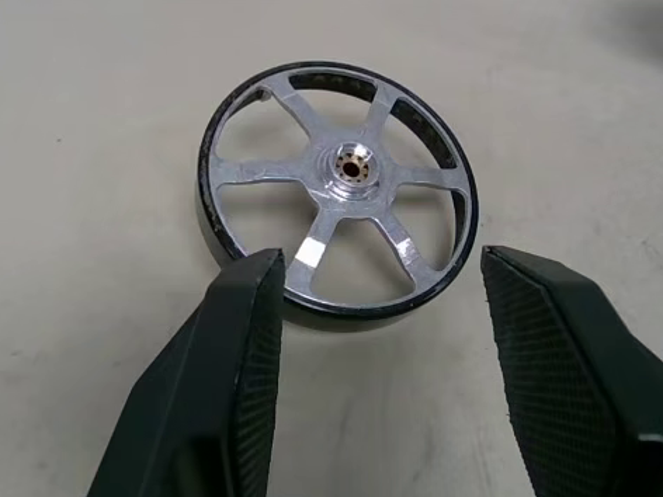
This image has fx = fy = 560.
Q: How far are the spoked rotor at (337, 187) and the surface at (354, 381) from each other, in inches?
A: Around 2.0 inches, point to point.
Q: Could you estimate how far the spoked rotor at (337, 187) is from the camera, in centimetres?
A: Maybe 14.6 centimetres.
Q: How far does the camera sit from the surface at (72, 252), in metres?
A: Roughly 0.150 metres from the viewpoint.
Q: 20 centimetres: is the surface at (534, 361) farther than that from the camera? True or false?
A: false
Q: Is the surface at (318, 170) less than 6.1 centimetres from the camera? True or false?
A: false
